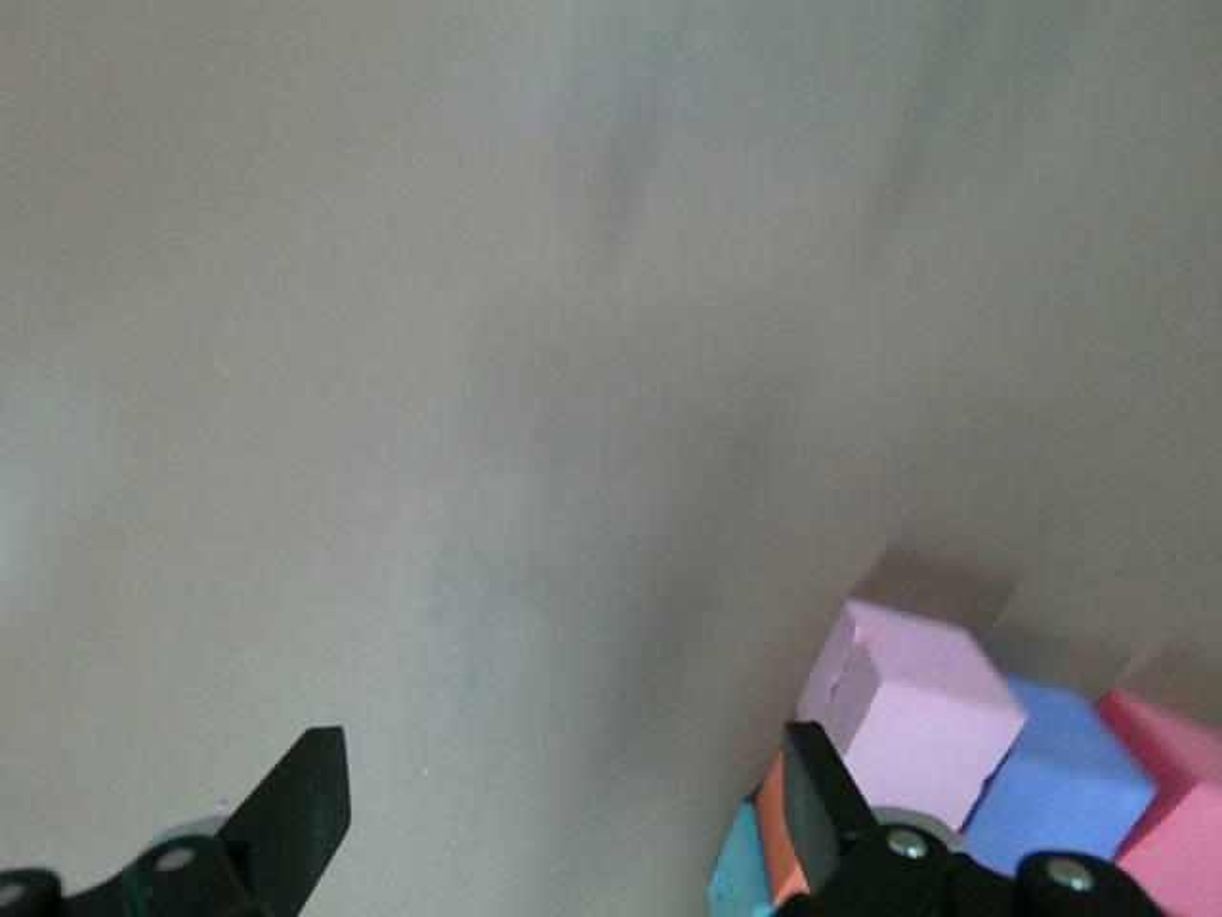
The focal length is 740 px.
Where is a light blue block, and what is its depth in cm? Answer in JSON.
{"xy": [1066, 791], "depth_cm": 29.1}
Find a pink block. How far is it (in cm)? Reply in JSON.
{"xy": [905, 692], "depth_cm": 27.7}
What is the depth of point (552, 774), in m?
0.38
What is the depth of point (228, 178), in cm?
27.9
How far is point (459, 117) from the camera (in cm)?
26.8
